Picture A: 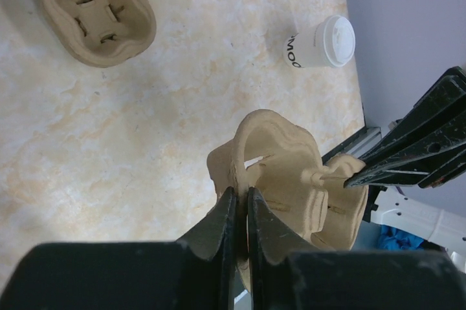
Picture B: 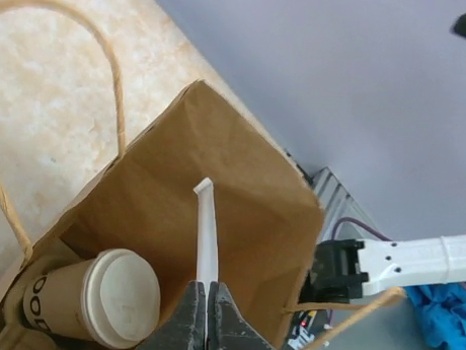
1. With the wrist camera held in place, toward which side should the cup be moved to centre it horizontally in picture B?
right
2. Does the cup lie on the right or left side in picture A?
right
